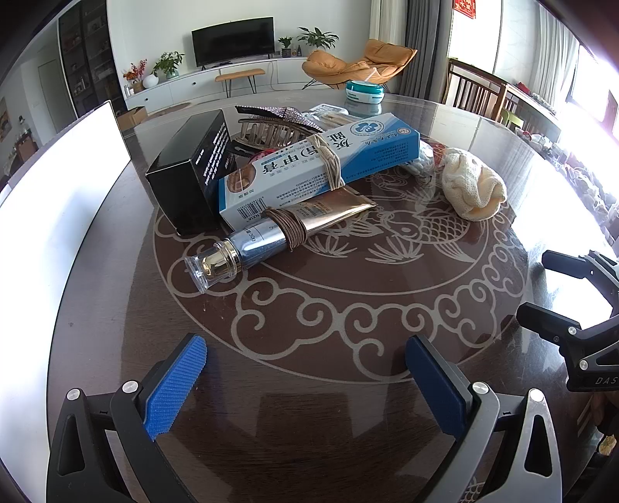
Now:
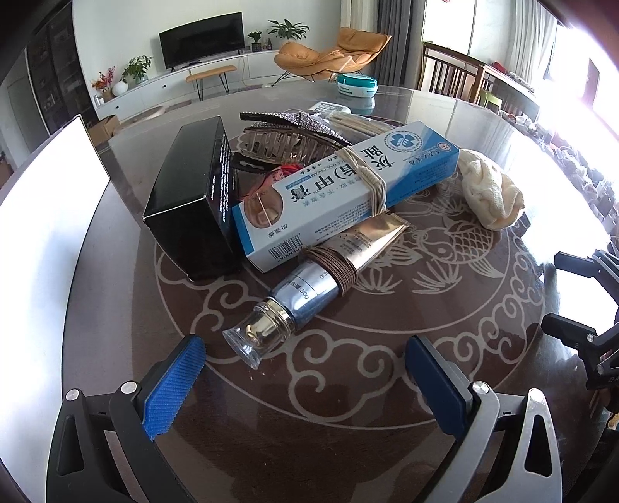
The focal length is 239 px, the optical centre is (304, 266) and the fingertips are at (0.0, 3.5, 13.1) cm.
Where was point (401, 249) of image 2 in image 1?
[362, 224]
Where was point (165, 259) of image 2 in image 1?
[163, 219]
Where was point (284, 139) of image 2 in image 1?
[271, 129]
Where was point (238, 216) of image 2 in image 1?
[221, 185]
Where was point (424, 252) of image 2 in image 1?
[386, 228]
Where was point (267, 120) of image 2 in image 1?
[257, 113]
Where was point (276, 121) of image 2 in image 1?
[265, 114]
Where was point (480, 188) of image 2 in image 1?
[453, 176]
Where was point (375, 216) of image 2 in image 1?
[336, 191]
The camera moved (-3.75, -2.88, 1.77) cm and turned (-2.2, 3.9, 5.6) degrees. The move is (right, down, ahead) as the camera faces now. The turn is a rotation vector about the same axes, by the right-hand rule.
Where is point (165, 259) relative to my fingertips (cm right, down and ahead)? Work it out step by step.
Same point in image 1: (163, 219)
Lens distortion: too large to triangulate
Estimated depth: about 14.9 cm
Right of the camera: about -9.8 cm
Down from the camera: about -0.5 cm
From the fingertips = (right, down, depth) - fingertips = (-9.8, -0.5, 14.9) - (0.0, 3.5, 13.1) = (-9.8, -4.0, 1.8) cm
Between the fingers? no
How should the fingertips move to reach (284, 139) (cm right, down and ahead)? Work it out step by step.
Same point in image 1: (271, 129)
Lens distortion: too large to triangulate
Estimated depth: about 15.7 cm
Right of the camera: about -1.4 cm
Down from the camera: about -9.3 cm
From the fingertips = (right, down, depth) - fingertips = (-1.4, -9.3, 15.7) - (0.0, 3.5, 13.1) = (-1.4, -12.8, 2.6) cm
Between the fingers? no
